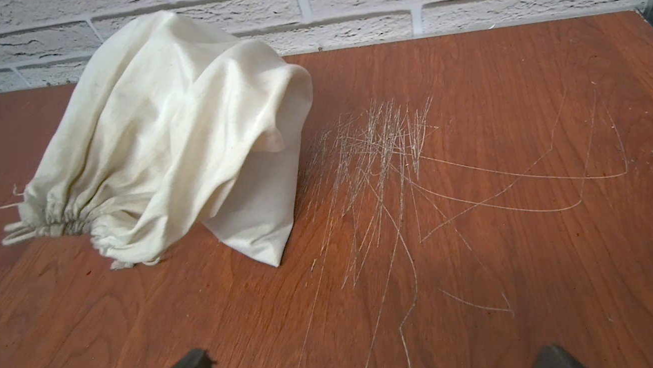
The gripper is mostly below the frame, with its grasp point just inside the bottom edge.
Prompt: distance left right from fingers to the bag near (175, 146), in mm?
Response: Left: 111 mm

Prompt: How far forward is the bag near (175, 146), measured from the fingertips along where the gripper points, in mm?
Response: 108 mm

